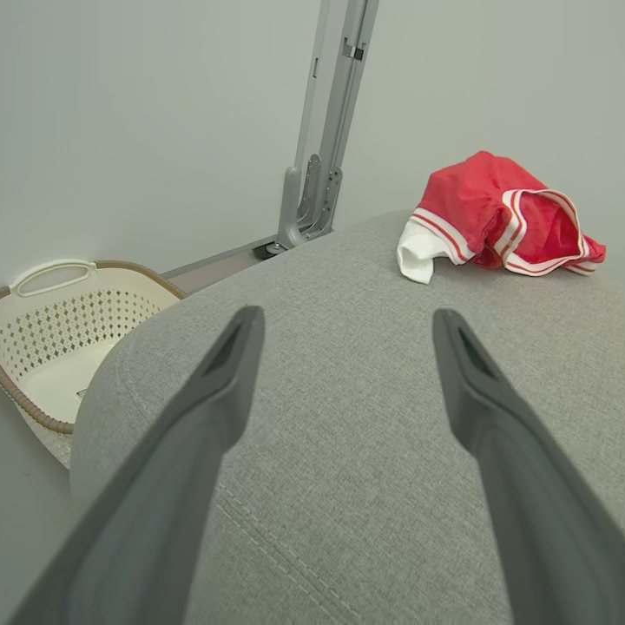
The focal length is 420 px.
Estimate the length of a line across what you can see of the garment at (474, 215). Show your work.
True span ≈ 18.3 cm
Edge pixels: (408, 219), (576, 211)
Apparent span = sqrt((576 - 408)^2 + (219 - 211)^2) = 168 px
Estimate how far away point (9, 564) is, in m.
0.438
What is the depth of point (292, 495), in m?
0.221
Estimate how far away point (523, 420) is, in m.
0.074
